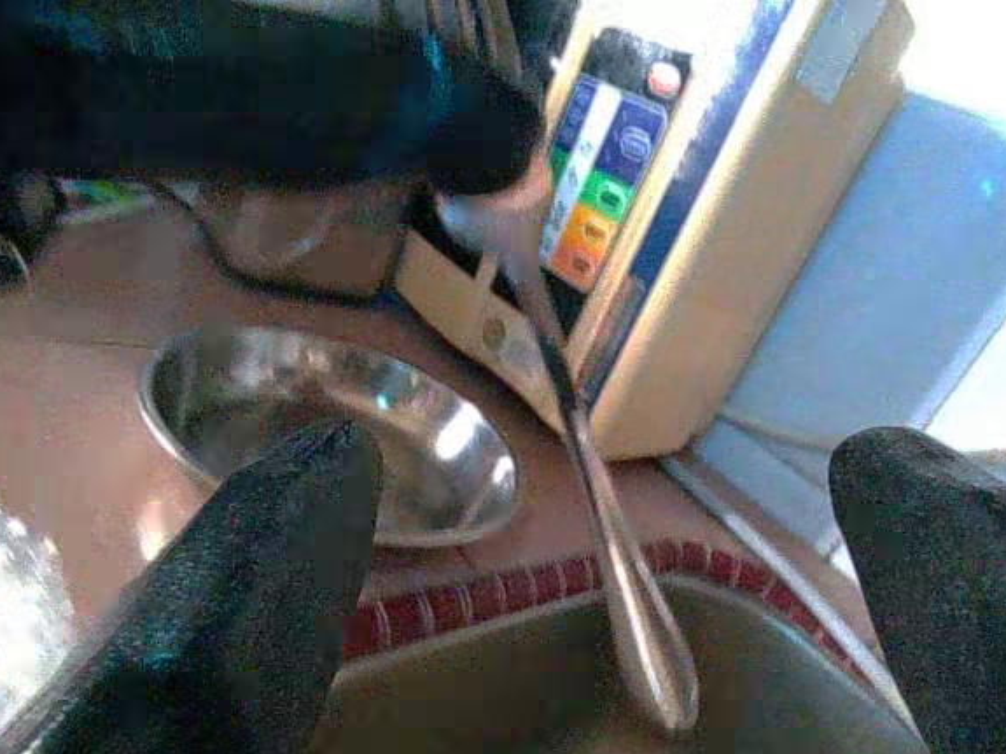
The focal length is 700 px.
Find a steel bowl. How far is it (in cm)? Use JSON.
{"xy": [226, 389], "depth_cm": 32.1}
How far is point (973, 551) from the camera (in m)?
0.071
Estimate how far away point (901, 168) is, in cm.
43.1
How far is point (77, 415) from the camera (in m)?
0.279
